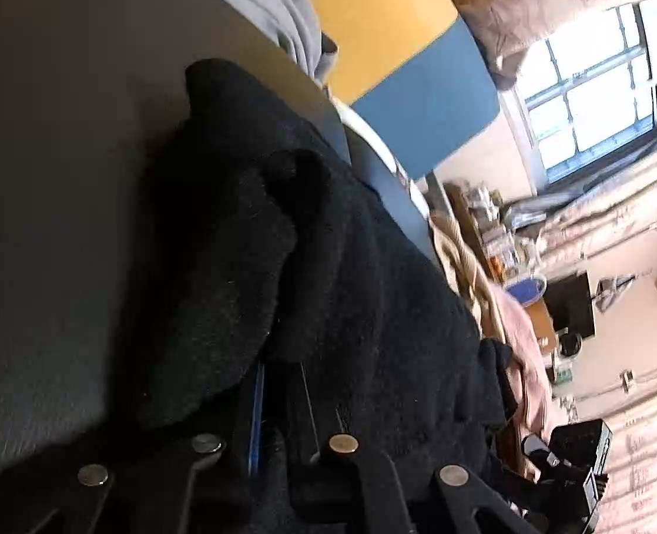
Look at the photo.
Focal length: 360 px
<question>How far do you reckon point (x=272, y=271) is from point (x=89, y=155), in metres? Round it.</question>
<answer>0.08 metres or so.</answer>
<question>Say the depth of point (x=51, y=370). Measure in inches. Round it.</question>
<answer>About 3 inches from the camera.</answer>
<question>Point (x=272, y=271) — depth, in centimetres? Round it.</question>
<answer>Estimated at 12 centimetres.</answer>
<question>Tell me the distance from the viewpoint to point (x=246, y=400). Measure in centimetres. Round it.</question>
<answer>It's roughly 9 centimetres from the lens.</answer>
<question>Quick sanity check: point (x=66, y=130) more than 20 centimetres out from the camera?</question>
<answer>No.</answer>
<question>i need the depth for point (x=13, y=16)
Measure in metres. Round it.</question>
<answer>It's 0.09 metres away.</answer>
